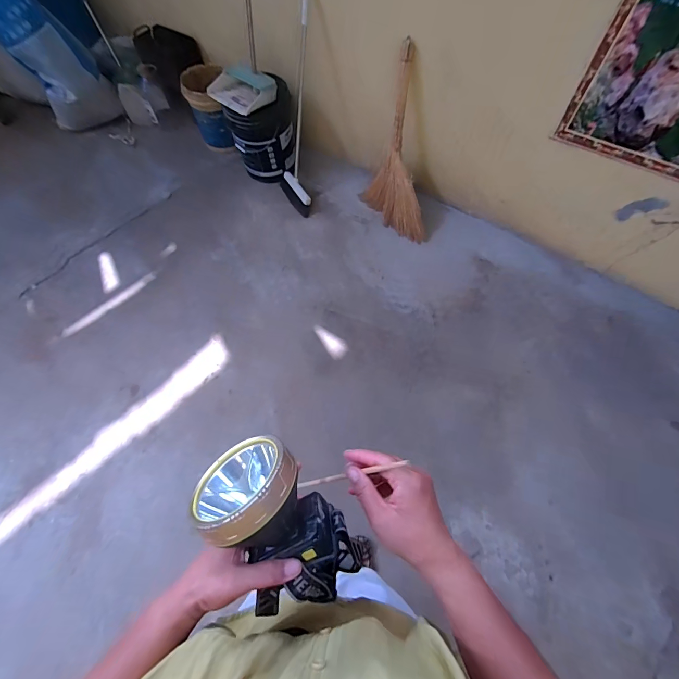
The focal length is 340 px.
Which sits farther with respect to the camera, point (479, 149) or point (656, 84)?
point (479, 149)

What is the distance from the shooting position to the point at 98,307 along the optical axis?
1668 millimetres

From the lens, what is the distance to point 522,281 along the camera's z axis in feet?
5.306

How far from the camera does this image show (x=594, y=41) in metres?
1.068

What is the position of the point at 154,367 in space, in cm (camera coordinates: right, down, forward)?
(-79.8, 12.3, 149.1)

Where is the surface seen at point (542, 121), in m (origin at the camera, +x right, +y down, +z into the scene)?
(0.764, -0.819, 1.296)

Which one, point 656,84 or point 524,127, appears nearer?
point 656,84

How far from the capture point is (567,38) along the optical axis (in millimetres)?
1137

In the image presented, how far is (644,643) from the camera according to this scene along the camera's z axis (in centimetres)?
110.8

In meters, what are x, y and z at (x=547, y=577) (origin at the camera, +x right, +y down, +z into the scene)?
(0.702, 0.802, 1.164)

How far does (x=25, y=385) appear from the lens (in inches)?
57.67

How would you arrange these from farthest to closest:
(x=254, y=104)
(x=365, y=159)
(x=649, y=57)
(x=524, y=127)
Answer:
1. (x=365, y=159)
2. (x=254, y=104)
3. (x=524, y=127)
4. (x=649, y=57)

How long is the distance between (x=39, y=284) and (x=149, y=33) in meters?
1.614

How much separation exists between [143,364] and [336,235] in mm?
1121

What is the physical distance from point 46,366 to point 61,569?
834 millimetres

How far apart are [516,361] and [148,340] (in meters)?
1.604

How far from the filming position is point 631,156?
3.863 ft

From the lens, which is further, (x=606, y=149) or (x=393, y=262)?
(x=393, y=262)

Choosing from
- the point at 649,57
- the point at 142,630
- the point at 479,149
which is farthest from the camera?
the point at 479,149

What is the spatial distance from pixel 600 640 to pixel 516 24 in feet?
6.910

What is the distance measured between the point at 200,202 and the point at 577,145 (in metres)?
1.854

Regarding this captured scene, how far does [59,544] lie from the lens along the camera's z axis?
1.173 meters

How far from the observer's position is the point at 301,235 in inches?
72.48
